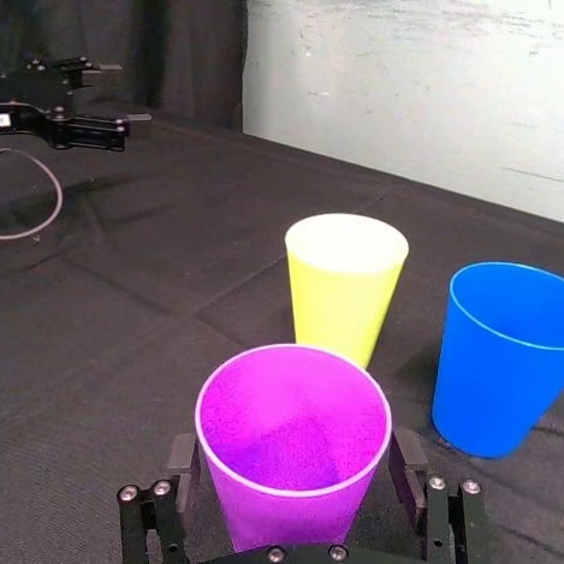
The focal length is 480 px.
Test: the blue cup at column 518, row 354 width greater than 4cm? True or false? true
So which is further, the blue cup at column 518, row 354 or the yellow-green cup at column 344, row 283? yellow-green cup
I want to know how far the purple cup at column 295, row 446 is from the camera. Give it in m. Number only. 0.205
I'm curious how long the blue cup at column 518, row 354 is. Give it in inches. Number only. 3.7
